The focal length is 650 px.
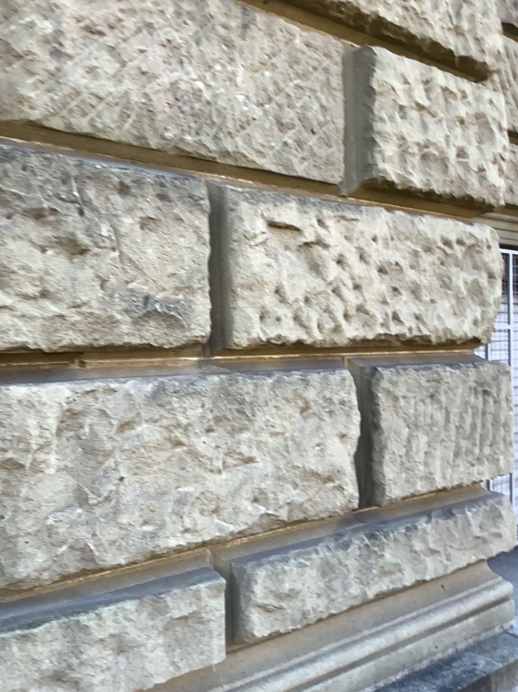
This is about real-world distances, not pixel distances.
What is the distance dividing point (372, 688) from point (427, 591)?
0.41 meters

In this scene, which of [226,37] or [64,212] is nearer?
[64,212]

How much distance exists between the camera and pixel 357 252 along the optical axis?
6.54ft

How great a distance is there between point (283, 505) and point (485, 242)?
1.30m

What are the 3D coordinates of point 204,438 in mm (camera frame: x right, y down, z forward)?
(-137, 232, 1627)

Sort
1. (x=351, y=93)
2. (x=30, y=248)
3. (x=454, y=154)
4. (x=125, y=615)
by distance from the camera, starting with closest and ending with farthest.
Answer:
1. (x=30, y=248)
2. (x=125, y=615)
3. (x=351, y=93)
4. (x=454, y=154)

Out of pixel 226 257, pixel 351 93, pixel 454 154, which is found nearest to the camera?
pixel 226 257

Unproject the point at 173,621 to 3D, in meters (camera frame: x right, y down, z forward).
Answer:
(-0.20, 0.66, 1.56)

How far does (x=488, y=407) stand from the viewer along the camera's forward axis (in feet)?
7.85

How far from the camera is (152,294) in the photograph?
156cm

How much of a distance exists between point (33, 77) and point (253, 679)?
161cm

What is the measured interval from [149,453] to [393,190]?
126 centimetres

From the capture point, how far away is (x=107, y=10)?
1537 mm

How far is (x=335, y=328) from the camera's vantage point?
194 cm

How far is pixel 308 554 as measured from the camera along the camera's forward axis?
1.82 m

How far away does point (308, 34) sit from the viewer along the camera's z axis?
196cm

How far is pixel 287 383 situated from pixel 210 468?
325 mm

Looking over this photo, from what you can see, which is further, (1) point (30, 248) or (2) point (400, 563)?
(2) point (400, 563)

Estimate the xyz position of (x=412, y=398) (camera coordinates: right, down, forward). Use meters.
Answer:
(0.51, 0.17, 2.14)

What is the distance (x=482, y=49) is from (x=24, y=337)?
2106 mm

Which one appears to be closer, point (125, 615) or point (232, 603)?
point (125, 615)

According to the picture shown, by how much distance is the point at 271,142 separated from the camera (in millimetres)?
1873

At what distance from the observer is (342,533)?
194 cm
